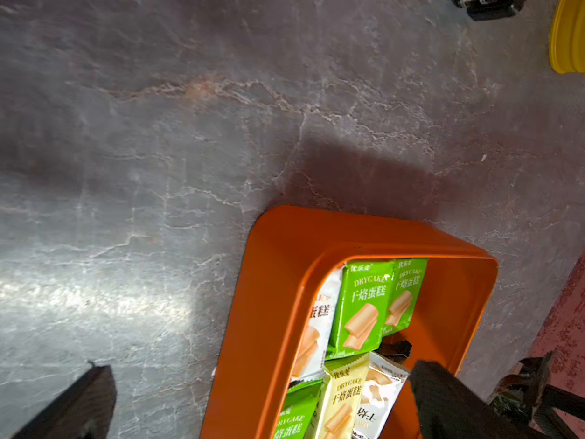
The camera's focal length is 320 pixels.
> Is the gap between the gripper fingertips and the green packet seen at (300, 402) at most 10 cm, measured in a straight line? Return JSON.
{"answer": false}
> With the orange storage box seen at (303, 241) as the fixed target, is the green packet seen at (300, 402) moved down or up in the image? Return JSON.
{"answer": "up"}
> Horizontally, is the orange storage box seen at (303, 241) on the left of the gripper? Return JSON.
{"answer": false}
